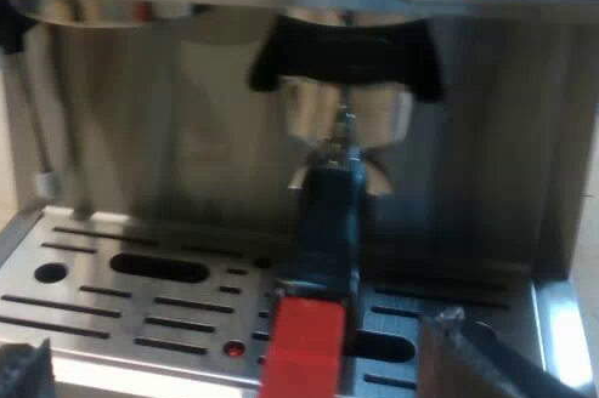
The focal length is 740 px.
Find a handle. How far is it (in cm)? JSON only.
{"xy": [340, 55], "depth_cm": 29.0}
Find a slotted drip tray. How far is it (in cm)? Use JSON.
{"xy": [176, 300], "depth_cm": 38.4}
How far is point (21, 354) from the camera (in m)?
0.107
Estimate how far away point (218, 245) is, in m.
0.422
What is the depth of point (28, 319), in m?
0.374
